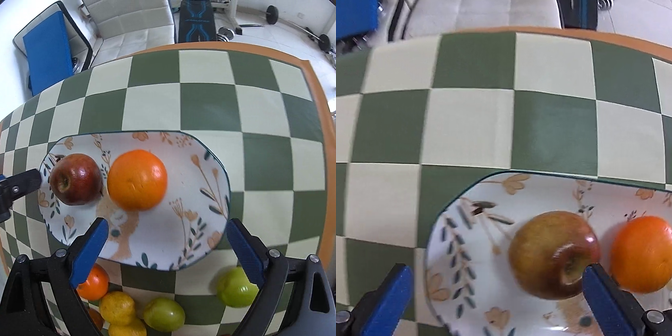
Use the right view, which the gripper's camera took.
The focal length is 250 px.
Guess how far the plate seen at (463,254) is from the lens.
19.1 centimeters.
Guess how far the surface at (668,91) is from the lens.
22.9 centimeters.
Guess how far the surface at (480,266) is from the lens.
19.3 centimeters.
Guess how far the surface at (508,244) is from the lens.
19.6 centimeters.
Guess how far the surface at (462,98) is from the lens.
22.3 centimeters.
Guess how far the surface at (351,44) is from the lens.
55.9 centimeters.
